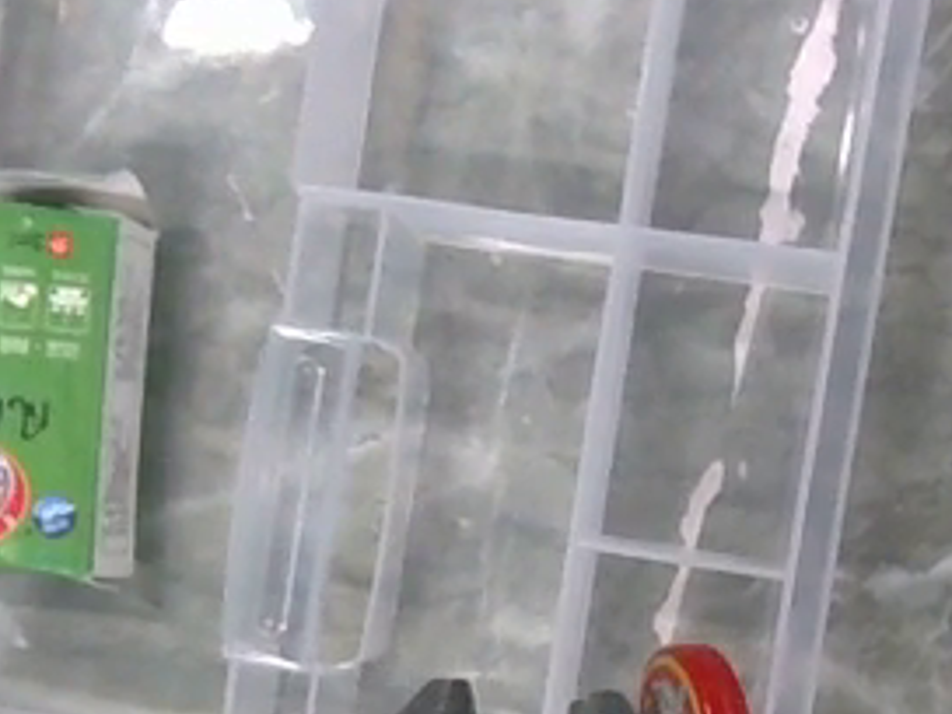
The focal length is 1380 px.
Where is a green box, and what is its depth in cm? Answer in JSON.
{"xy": [26, 383], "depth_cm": 20.8}
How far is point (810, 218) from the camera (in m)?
0.218
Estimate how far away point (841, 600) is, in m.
0.219
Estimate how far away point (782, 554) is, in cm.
22.0
